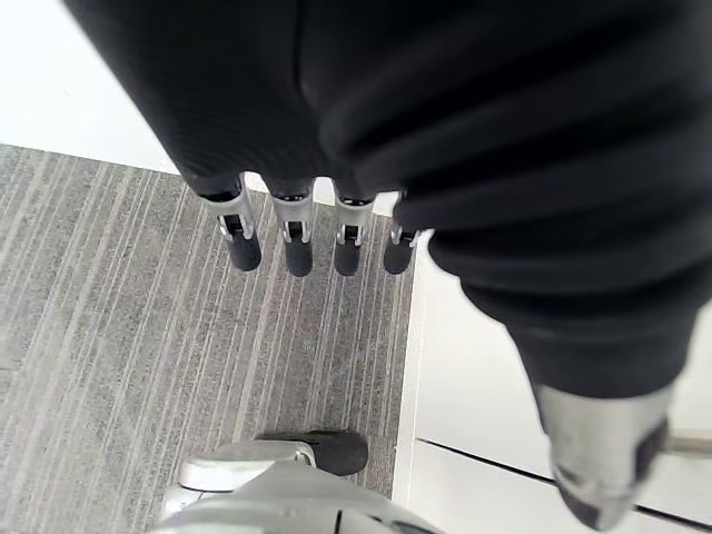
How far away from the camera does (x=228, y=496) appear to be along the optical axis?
0.571 feet

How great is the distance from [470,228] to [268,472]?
0.820 feet

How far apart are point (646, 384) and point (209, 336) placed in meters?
0.603

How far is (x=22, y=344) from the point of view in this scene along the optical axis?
0.542m

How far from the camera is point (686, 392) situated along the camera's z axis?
14.4cm

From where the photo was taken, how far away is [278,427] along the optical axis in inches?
21.90

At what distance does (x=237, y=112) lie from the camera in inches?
2.66

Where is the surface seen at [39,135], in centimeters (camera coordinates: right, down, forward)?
(-56.9, -24.4, 58.2)

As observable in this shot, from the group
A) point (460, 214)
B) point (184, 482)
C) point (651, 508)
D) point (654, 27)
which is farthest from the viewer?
point (184, 482)

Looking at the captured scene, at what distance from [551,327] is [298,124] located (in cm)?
6.6

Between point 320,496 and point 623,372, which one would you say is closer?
point 623,372

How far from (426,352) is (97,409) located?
52.5 cm

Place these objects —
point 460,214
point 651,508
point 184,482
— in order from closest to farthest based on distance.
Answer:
point 460,214
point 651,508
point 184,482

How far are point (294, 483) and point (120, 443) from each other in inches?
19.23

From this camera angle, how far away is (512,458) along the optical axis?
261 mm

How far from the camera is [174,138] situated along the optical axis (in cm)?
7.6

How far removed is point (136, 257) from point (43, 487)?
0.371 m

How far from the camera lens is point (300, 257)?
20.3 centimetres

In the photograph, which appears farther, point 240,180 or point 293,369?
point 293,369

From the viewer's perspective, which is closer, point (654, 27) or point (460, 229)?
point (654, 27)

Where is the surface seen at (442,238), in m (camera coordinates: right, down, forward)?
(0.017, -0.008, 0.076)

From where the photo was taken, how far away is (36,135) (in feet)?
1.917

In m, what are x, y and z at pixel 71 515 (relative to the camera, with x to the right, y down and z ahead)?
(-0.439, 0.356, 0.494)
